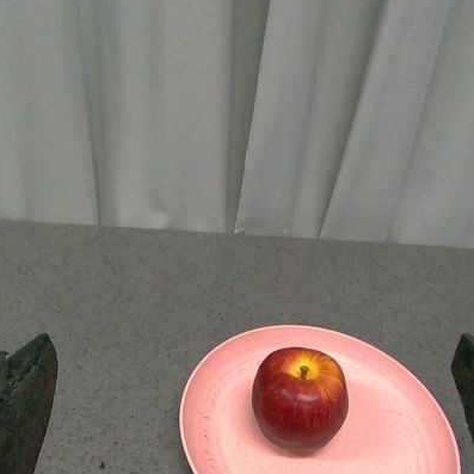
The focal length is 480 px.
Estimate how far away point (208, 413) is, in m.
0.414
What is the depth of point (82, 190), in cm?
67.7
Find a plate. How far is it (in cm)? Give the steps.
Location: (386, 472)
Endpoints: (180, 433), (453, 433)
Size in pixels = 453 − 180 = 273 px
Real size ≈ 22.5 cm
Distance from the camera = focal length × real size ÷ size in pixels = 480 × 22.5 ÷ 273 = 39.6 cm
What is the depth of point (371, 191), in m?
0.659
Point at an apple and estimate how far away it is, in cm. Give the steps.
Location: (301, 396)
Endpoints: (300, 348), (300, 453)
Size in pixels = 453 − 348 = 105 px
Real size ≈ 8.1 cm
Distance from the camera = focal length × real size ÷ size in pixels = 480 × 8.1 ÷ 105 = 37.0 cm
